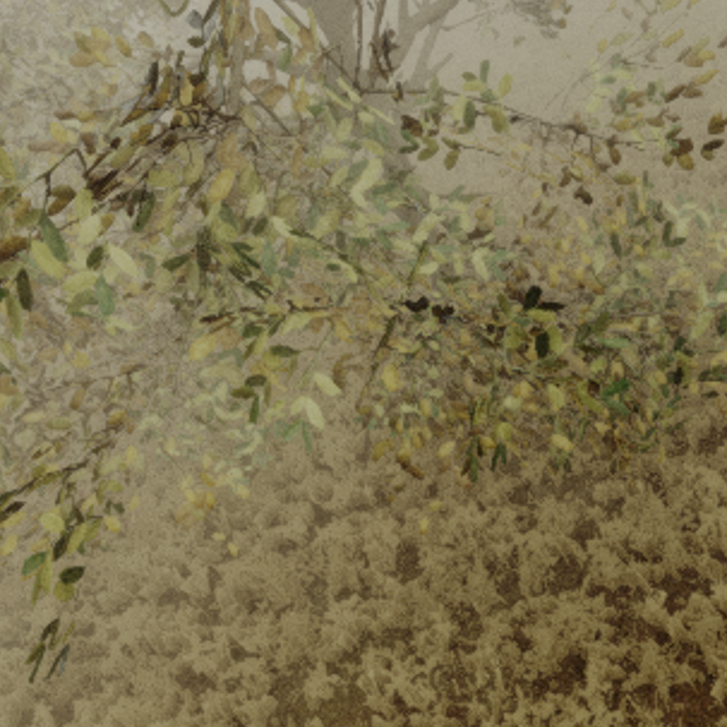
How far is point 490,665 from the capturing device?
7.96 m

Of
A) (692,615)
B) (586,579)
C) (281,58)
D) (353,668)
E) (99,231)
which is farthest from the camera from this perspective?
(353,668)

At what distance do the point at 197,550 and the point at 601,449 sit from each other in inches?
205

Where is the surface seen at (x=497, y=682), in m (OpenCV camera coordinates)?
(1.31, 2.98, 7.53)

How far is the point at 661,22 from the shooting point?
62.2 ft

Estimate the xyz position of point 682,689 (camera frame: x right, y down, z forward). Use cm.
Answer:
(295, 296, 717)

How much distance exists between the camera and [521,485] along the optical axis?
951 centimetres

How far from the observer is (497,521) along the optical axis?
8.86m

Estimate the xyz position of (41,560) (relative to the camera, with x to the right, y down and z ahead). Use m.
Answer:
(-1.41, 0.85, 3.63)

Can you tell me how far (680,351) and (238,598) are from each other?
240 inches

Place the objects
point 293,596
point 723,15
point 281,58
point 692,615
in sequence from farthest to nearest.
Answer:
1. point 723,15
2. point 293,596
3. point 692,615
4. point 281,58

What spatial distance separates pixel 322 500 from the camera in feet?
34.2

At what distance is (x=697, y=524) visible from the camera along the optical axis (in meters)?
8.01

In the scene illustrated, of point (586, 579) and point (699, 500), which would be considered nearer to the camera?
point (586, 579)

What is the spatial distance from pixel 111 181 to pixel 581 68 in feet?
58.3

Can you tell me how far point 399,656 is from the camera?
8.19m

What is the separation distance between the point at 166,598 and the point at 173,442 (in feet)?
10.0

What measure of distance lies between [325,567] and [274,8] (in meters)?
30.5

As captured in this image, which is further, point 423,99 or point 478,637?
point 478,637

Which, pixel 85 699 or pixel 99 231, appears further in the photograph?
pixel 85 699

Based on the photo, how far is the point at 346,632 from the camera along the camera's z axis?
855 centimetres

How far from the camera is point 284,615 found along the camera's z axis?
28.0 feet

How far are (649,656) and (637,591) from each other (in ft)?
3.66
